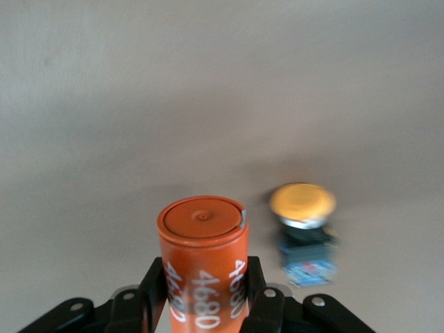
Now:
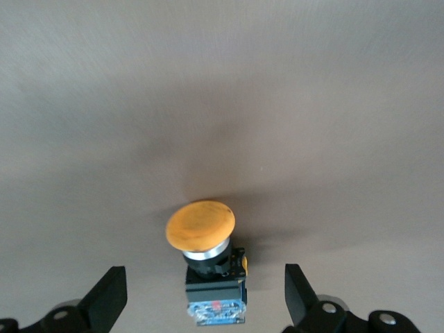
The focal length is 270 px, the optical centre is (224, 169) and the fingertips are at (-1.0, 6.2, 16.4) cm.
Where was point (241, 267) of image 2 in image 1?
[325, 233]
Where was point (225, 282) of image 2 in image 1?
[317, 246]
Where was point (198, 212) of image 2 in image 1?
[298, 191]
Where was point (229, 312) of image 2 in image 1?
[318, 272]
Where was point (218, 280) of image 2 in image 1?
[311, 244]
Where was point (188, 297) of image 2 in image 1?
[286, 260]
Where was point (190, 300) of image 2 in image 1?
[288, 261]
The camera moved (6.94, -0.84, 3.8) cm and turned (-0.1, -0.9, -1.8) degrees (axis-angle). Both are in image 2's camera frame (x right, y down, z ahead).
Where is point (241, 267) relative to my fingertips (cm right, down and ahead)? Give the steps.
In image 1: (325, 233)
Lens distortion: small
Corrected for the turn = (325, 233) rotated by (0.1, 0.9, 1.8) degrees = (328, 236)
Parallax in x = 328 − 241 = 87 px
Pixels from centre = 328 − 224 = 104 px
Depth = (focal length × move right − pixels from centre × move ahead) / parallax = (270 × 6.94 − 104 × 3.8) / 87 = (1873.8 − 395.2) / 87 = 1478.6 / 87 = 17.0 cm
Right of the camera = (x − centre x) × depth / focal length = (241 − 224) × 17.0 / 270 = 1.1 cm
Down from the camera = (y − centre y) × depth / focal length = (267 − 169) × 17.0 / 270 = 6.2 cm
From the fingertips = (right, down, depth) − fingertips = (1.1, 6.2, 17.0) − (-1.0, 6.2, 16.4) = (2.1, 0.0, 0.6) cm
Is that point where the fingertips would close? maybe
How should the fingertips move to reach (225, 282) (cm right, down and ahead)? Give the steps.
In image 1: (317, 246)
Lens distortion: small
Corrected for the turn = (317, 246) rotated by (0.1, 0.9, 1.8) degrees = (319, 249)
Parallax in x = 319 − 225 = 94 px
Pixels from centre = 319 − 224 = 95 px
Depth = (focal length × move right − pixels from centre × move ahead) / parallax = (270 × 6.94 − 95 × 3.8) / 94 = (1873.8 − 361) / 94 = 1512.8 / 94 = 16.1 cm
Right of the camera = (x − centre x) × depth / focal length = (225 − 224) × 16.1 / 270 = 0.1 cm
Down from the camera = (y − centre y) × depth / focal length = (282 − 169) × 16.1 / 270 = 6.7 cm
From the fingertips = (right, down, depth) − fingertips = (0.1, 6.7, 16.1) − (-1.0, 6.2, 16.4) = (1.1, 0.5, -0.3) cm
Is that point where the fingertips would close? yes
